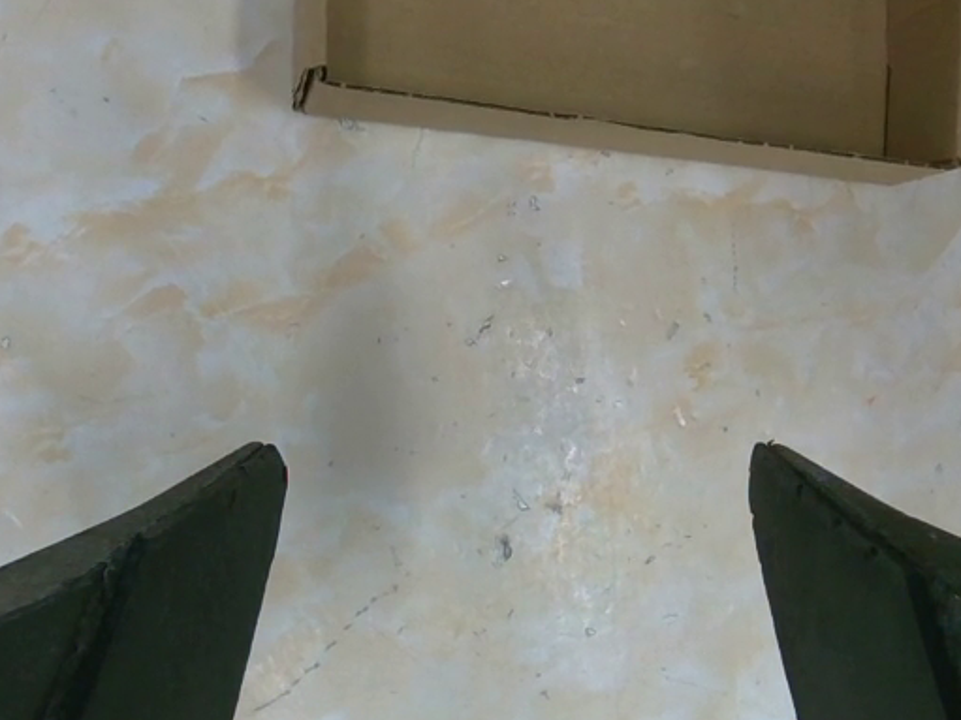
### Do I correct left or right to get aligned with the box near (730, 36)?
Right.

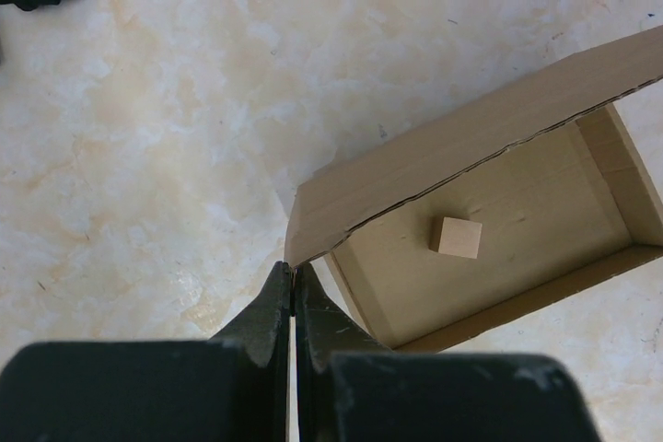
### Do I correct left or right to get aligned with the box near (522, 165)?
Right.

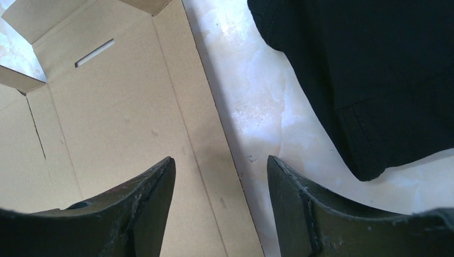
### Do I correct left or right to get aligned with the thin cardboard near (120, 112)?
Left.

